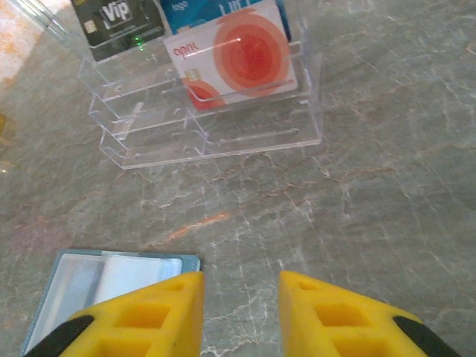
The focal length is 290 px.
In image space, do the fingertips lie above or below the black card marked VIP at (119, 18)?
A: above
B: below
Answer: B
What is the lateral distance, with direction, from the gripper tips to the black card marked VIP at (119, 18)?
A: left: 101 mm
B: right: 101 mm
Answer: A
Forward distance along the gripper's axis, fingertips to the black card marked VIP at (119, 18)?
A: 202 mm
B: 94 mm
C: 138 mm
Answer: A
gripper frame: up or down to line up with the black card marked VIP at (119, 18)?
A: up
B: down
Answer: A
